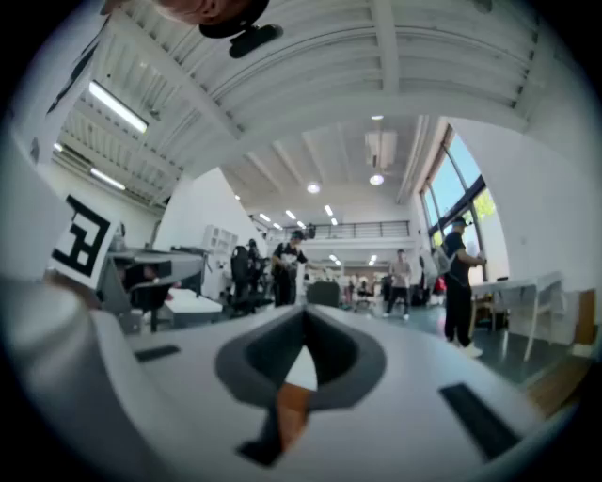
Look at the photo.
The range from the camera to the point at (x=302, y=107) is 122 cm.
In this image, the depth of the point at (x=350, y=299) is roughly 542 cm.
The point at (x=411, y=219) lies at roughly 518 cm from the camera.
